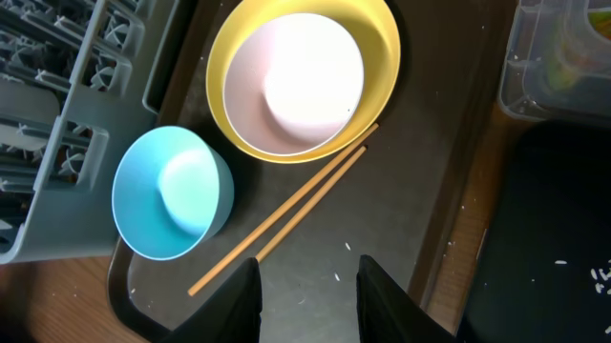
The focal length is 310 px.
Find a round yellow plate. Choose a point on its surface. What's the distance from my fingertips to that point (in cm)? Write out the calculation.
Where the fingertips would meet: pixel (301, 283), depth ≈ 9.5 cm
Round yellow plate: pixel (364, 15), depth ≈ 27.8 cm
Ahead = object depth − fingertip depth = 27.8 − 9.5 = 18.3 cm
Right of the fingertips ≈ 5.6 cm
Down from the fingertips ≈ -17.5 cm
Distance = √(ahead² + right² + down²) = √(18.3² + 5.6² + (-17.5)²) = 25.9 cm
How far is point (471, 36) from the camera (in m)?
0.257
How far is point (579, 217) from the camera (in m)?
0.219
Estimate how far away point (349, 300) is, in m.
0.260
